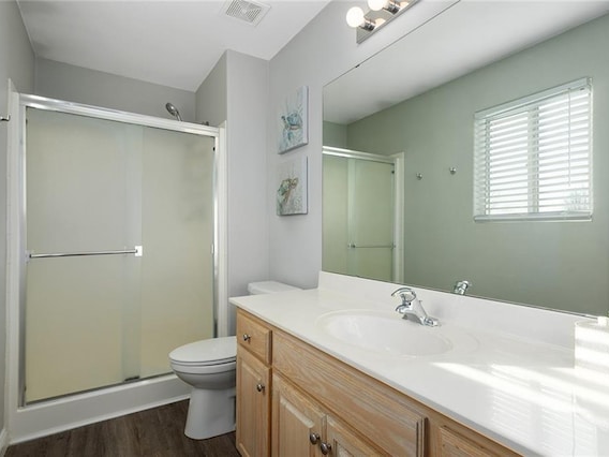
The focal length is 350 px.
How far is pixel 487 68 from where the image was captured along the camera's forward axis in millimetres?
1177

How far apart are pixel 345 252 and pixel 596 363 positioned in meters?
1.15

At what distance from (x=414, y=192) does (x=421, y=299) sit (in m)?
0.44

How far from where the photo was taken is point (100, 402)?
2.11m

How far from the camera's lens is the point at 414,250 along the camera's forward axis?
4.72 feet

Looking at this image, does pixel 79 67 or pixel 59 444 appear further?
pixel 79 67

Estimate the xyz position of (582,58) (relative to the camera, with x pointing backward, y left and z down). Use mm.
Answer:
(-933, -744, -454)

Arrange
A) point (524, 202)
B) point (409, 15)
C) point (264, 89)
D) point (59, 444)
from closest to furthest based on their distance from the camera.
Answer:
point (524, 202) < point (409, 15) < point (59, 444) < point (264, 89)

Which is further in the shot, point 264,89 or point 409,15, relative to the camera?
point 264,89

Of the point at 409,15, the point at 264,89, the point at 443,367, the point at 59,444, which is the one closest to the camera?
the point at 443,367

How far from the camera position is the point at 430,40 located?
1.38 m

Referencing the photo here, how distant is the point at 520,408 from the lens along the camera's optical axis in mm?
627

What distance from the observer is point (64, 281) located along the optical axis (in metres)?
2.11

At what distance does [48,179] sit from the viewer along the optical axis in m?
2.05

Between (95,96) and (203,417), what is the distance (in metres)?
2.60

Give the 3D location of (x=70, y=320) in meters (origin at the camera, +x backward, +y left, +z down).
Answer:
(-2.11, 1.42, 0.56)

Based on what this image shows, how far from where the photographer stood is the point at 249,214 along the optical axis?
2.54 m

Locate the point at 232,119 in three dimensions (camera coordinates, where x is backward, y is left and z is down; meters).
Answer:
(-2.49, 0.52, -0.78)

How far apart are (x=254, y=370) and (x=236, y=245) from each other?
116 cm

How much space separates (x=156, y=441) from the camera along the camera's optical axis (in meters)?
1.87

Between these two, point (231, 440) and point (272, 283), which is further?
point (272, 283)

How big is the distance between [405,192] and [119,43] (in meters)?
2.26

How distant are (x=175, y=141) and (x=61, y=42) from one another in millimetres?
1022
